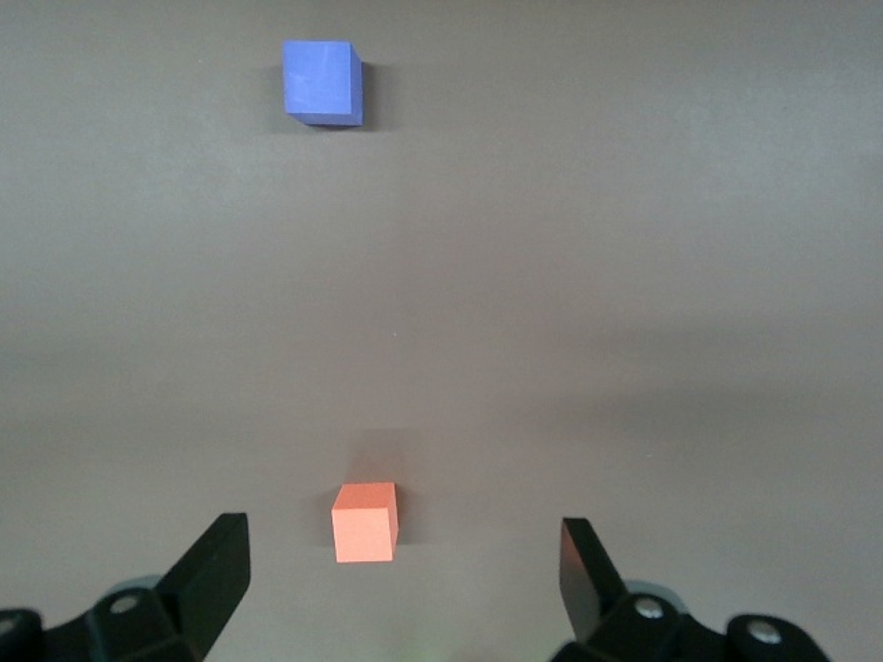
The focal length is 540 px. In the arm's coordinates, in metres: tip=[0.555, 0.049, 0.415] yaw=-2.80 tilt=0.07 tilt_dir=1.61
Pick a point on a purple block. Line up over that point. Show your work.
Purple block: at (324, 83)
Spot straight below the gripper: (439, 316)
Offset right in the image ~ -0.097 m
Offset up in the image ~ 0.220 m
Image right, in the arm's axes = (cos(yaw), sin(yaw)) = (cos(-2.80), sin(-2.80)) = (-0.942, -0.335)
Image up, in the arm's axes = (-sin(yaw), cos(yaw)) = (0.335, -0.942)
Move = offset right * image right + offset up * image up = -0.097 * (-0.942, -0.335) + 0.220 * (0.335, -0.942) = (0.165, -0.175) m
New position = tip + move = (0.555, 0.049) + (0.165, -0.175) = (0.720, -0.126) m
Distance to move = sqrt(0.165**2 + (-0.175)**2) = 0.241 m
Already lined up (within 0.02 m)? 0.241 >= 0.02, so no
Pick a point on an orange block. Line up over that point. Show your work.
Orange block: at (366, 522)
Spot straight below the gripper: (439, 316)
Offset right in the image ~ -0.079 m
Offset up in the image ~ -0.212 m
Image right, in the arm's axes = (cos(yaw), sin(yaw)) = (cos(-2.80), sin(-2.80)) = (-0.942, -0.335)
Image up, in the arm's axes = (-sin(yaw), cos(yaw)) = (0.335, -0.942)
Move = offset right * image right + offset up * image up = -0.079 * (-0.942, -0.335) + (-0.212) * (0.335, -0.942) = (0.003, 0.226) m
New position = tip + move = (0.555, 0.049) + (0.003, 0.226) = (0.558, 0.275) m
Distance to move = sqrt(0.003**2 + 0.226**2) = 0.226 m
Already lined up (within 0.02 m)? 0.226 >= 0.02, so no
